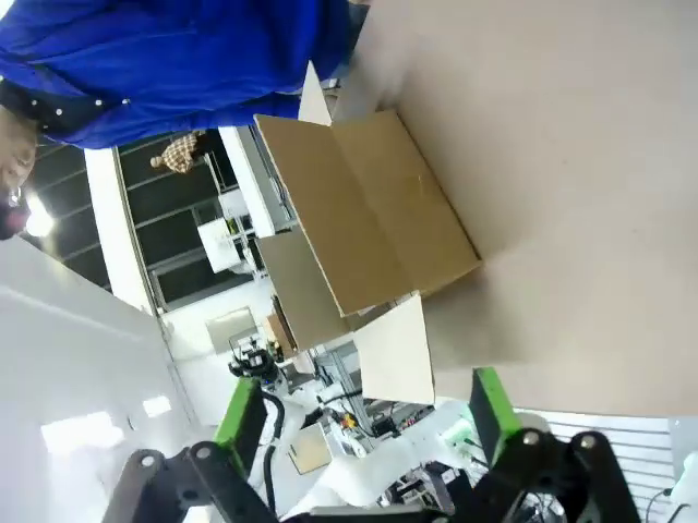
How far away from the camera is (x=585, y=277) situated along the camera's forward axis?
1.087ft

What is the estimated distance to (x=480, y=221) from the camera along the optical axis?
0.454m

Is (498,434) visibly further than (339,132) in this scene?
No

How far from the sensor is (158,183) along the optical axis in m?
5.657

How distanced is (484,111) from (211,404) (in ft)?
18.439

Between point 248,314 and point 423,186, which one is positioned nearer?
point 423,186

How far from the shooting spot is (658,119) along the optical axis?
206 mm

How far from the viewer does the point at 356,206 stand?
0.456 m

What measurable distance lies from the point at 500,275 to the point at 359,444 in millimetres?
2071

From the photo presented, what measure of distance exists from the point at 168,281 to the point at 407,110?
5.628 m

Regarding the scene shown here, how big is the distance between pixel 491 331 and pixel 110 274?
5685mm

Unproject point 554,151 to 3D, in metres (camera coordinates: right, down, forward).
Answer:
(0.186, -0.108, 0.315)

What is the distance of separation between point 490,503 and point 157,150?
6.788 meters

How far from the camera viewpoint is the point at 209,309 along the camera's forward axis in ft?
17.965

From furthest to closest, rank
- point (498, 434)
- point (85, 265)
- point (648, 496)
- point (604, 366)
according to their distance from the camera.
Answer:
point (85, 265) > point (648, 496) > point (604, 366) > point (498, 434)

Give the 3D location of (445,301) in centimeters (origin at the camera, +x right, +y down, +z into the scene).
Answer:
(14.9, 4.8, 60.3)

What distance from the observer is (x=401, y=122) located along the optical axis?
1.715 ft

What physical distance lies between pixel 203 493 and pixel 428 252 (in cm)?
40.4

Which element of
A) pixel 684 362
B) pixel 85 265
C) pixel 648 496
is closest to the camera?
pixel 684 362

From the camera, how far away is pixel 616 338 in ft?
1.029

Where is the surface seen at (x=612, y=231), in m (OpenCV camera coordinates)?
(0.225, -0.034, 0.286)

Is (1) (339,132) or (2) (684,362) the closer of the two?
(2) (684,362)

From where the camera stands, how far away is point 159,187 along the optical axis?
564.9 cm
